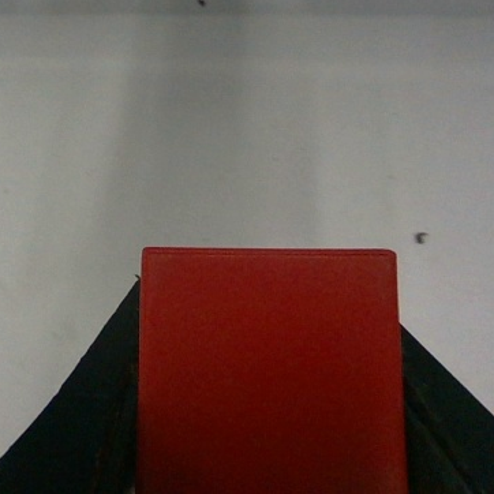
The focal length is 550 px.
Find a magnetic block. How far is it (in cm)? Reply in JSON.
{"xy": [269, 367], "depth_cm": 7.1}
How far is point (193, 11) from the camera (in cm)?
36.3
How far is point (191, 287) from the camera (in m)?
0.073
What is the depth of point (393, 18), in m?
0.343
